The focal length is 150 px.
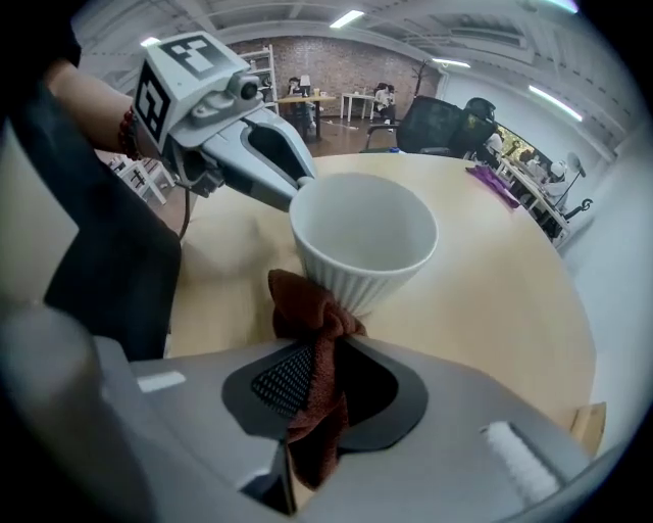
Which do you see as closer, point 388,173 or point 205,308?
point 205,308

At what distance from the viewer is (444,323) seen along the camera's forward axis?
14.6 centimetres

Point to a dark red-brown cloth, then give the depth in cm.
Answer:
(324, 373), 8.4 cm

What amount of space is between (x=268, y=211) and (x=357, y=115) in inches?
217.43

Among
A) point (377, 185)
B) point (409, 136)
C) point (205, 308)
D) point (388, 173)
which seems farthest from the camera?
point (409, 136)

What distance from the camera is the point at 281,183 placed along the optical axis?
4.64 inches

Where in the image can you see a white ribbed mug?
(362, 243)

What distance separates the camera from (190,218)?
0.745ft

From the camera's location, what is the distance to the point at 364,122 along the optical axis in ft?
11.45

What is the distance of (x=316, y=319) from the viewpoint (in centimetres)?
10.2

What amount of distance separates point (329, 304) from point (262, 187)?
107 mm

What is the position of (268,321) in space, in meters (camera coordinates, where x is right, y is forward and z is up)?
(-0.063, 0.147, -0.066)

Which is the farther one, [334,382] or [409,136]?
[409,136]

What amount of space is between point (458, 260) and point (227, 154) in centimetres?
30.6

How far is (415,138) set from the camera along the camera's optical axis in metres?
1.01

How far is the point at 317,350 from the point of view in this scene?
95 millimetres

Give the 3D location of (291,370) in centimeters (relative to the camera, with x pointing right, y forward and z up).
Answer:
(-2.0, 6.8, -5.9)

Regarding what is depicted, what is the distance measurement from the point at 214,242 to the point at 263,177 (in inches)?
6.12

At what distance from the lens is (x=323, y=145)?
237.0cm
